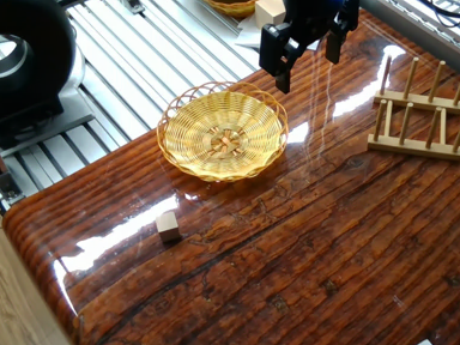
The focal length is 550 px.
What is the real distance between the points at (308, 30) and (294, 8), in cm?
3.6
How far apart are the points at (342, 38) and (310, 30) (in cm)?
8.1
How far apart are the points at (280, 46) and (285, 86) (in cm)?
7.4
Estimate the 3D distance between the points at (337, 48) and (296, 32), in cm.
10.1
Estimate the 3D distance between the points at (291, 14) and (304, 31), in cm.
3.0
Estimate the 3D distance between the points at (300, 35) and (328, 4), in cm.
5.7
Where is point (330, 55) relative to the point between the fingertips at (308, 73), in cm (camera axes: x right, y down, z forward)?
3.0, -2.8, 1.5
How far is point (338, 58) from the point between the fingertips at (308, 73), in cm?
4.7
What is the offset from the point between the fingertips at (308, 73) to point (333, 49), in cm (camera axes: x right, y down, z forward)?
3.4, -3.3, 0.2
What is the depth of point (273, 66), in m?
0.663
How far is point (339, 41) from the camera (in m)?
0.730
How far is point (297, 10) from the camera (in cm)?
62.9
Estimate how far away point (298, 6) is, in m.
0.624
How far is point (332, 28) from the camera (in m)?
0.686
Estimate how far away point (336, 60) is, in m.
0.754
